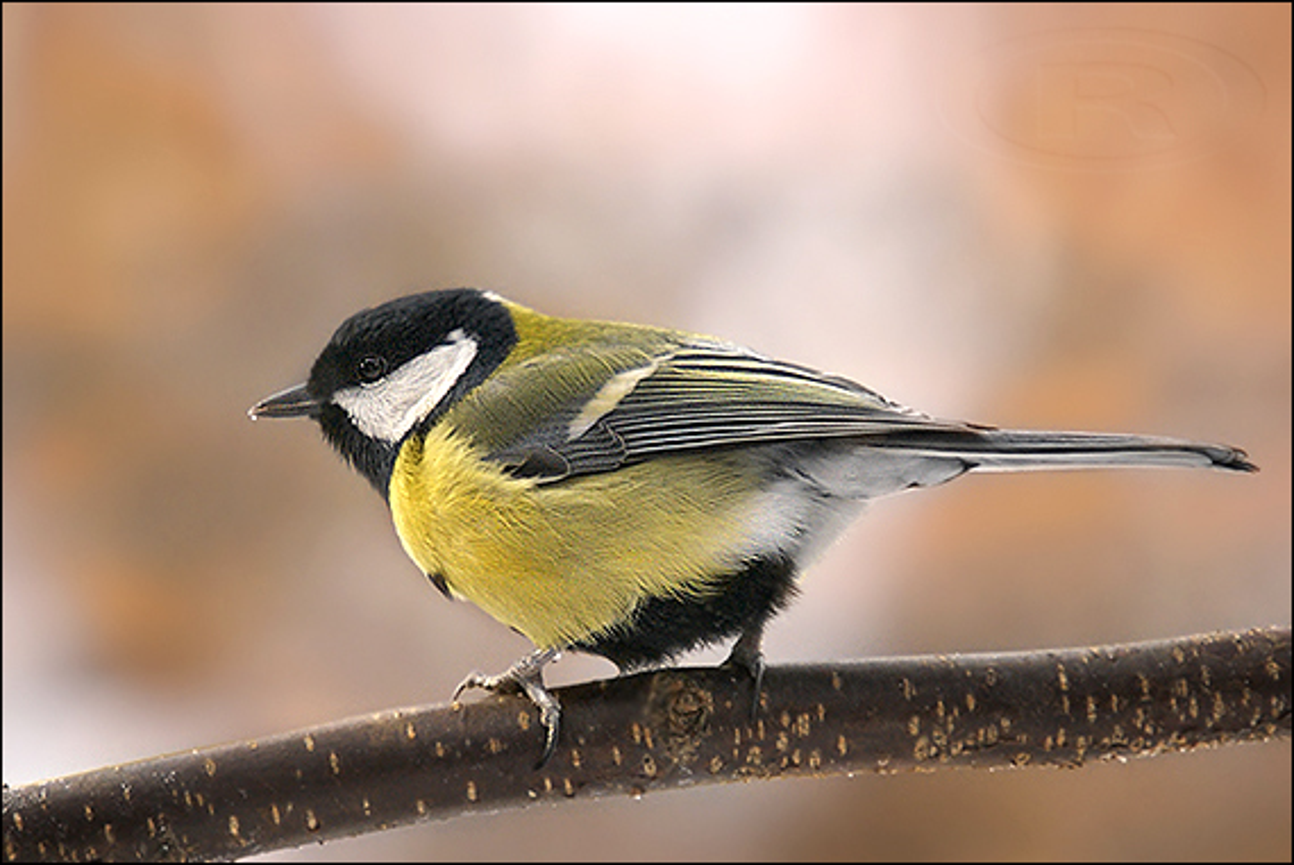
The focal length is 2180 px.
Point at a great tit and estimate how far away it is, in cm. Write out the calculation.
Position in the image: (632, 473)
Endpoints: (250, 412), (1252, 466)
Size in pixels = √((1252 − 250)² + (466 − 412)²) = 1003 px
Real size ≈ 13.8 cm
Depth = focal length × real size ÷ size in pixels = 2180 × 13.8 ÷ 1003 = 30.0 cm
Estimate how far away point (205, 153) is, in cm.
40.6
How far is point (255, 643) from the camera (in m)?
0.40
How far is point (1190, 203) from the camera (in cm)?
40.9
